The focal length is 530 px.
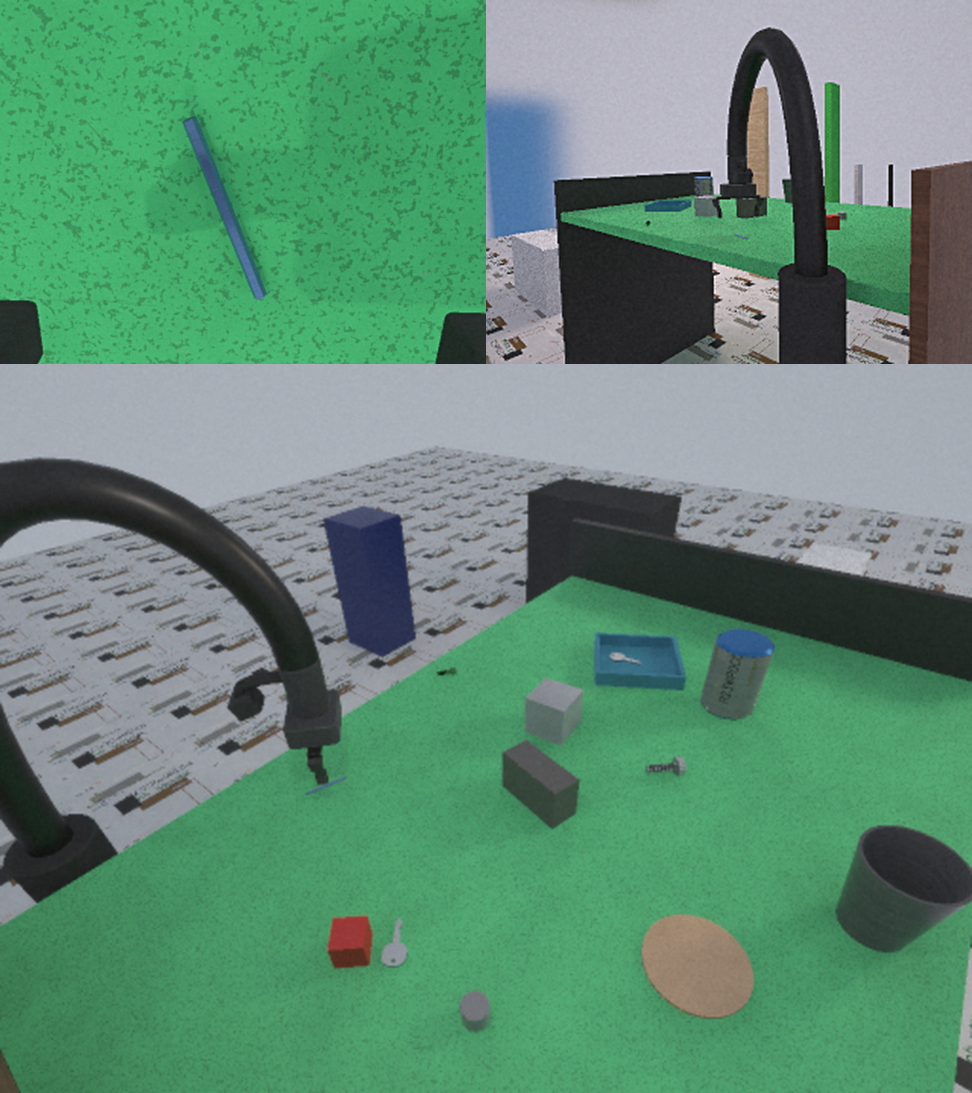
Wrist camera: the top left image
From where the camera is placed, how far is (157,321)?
14.8 centimetres

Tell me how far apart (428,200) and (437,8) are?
1.83 inches

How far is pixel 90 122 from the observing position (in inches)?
5.10

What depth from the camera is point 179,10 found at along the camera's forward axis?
122mm

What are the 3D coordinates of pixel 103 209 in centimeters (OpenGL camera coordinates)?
(-3.7, -0.7, -13.7)

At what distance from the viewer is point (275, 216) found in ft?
0.453

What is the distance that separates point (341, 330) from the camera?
0.150m

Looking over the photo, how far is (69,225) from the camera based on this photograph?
13.8cm

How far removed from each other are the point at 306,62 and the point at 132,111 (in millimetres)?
43

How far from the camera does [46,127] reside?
5.11 inches

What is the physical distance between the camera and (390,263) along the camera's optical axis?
0.469 ft

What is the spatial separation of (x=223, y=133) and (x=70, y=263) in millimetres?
56

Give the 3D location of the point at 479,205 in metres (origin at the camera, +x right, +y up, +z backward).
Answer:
(0.061, -0.006, -0.138)

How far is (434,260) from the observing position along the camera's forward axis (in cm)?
14.3

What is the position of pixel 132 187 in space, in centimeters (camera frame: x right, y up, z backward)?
(-2.9, -0.2, -13.5)
